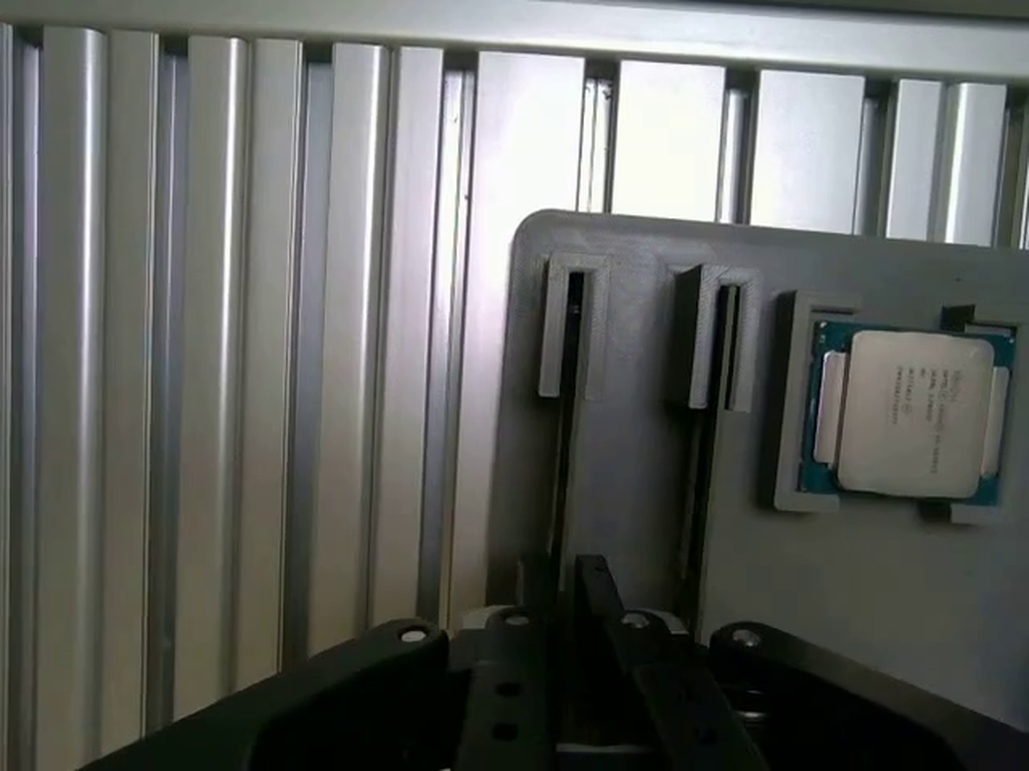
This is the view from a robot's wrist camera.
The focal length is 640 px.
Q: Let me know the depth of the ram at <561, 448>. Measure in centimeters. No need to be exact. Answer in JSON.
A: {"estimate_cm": 17}
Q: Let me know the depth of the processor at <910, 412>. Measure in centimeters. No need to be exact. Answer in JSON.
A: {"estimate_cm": 16}
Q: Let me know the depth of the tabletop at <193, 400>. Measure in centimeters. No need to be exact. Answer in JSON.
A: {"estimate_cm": 18}
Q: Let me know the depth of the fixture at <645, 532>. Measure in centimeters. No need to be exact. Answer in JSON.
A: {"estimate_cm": 18}
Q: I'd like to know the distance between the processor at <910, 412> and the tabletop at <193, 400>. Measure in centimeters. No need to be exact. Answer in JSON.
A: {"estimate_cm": 20}
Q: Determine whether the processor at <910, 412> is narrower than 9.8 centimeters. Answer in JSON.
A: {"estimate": true}
